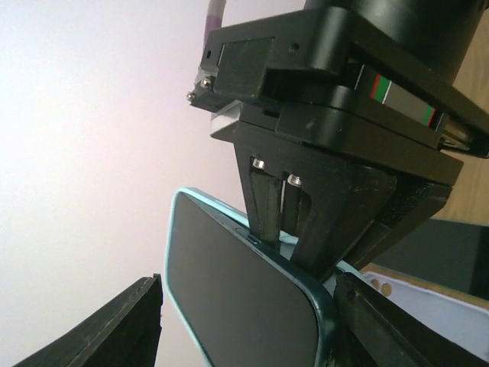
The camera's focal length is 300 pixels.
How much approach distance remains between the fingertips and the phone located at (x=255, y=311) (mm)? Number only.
9

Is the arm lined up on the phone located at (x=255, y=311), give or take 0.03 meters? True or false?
true

